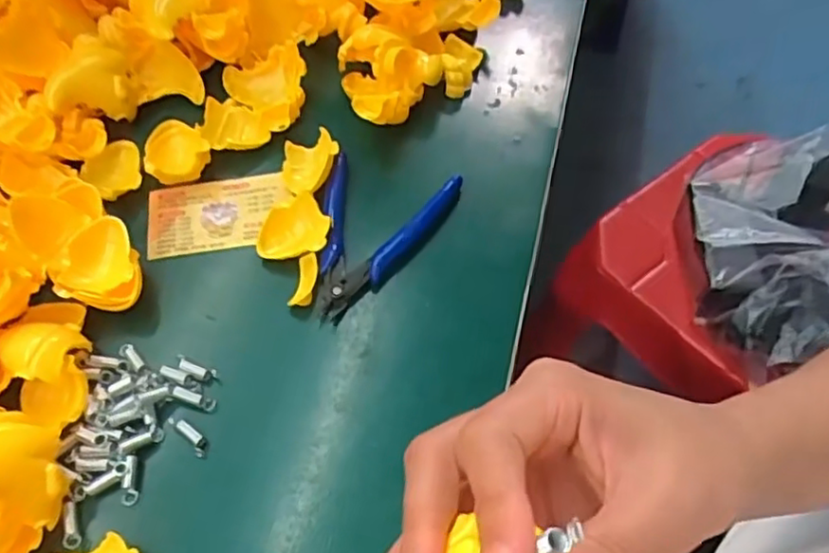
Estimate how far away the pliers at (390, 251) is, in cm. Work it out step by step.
Edges: (340, 159), (340, 320)
Real span across the view ≈ 9.4 cm
Apparent span = 320 - 159 = 161 px
Focal length ≈ 650 px
Depth = focal length × real span / apparent span = 650 × 9.4 / 161 = 38.0 cm
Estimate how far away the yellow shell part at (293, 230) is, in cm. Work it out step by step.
Edges: (261, 226), (330, 226)
Real span across the view ≈ 4.1 cm
Apparent span = 330 - 261 = 69 px
Depth = focal length × real span / apparent span = 650 × 4.1 / 69 = 38.6 cm
